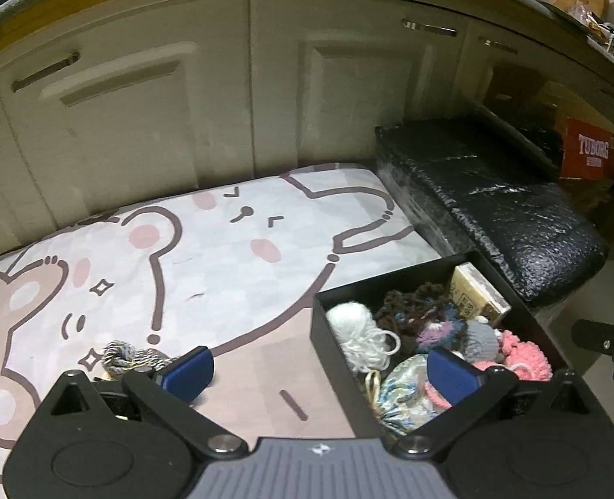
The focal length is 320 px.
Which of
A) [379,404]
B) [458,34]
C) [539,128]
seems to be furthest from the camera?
[539,128]

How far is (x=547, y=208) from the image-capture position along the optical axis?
363 millimetres

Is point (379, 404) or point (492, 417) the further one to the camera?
point (379, 404)

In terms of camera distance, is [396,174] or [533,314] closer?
[533,314]

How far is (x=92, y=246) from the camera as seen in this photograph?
1.290 ft

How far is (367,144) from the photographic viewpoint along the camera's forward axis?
534 millimetres

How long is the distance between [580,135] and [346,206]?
453mm

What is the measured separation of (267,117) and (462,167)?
0.287 metres

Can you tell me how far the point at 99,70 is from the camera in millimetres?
298

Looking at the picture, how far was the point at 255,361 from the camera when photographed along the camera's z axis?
29.7cm

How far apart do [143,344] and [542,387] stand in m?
0.340

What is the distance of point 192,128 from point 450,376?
0.434 meters

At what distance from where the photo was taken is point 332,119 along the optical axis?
1.577 ft

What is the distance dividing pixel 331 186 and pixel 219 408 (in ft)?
1.158

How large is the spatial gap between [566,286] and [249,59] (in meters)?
0.488

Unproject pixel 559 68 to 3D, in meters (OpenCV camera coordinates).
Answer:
(0.566, -0.434, 0.485)

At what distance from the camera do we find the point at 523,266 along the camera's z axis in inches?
11.88

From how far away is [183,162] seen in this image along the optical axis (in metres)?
0.448

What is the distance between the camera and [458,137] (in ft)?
1.535

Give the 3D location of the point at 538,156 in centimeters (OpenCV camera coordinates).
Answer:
(35.7, -15.4, 39.7)

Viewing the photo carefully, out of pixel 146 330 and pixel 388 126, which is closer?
pixel 146 330

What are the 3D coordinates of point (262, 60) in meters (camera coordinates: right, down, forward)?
(-0.061, -0.251, 0.376)

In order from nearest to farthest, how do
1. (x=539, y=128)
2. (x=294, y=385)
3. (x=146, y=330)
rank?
(x=294, y=385), (x=146, y=330), (x=539, y=128)
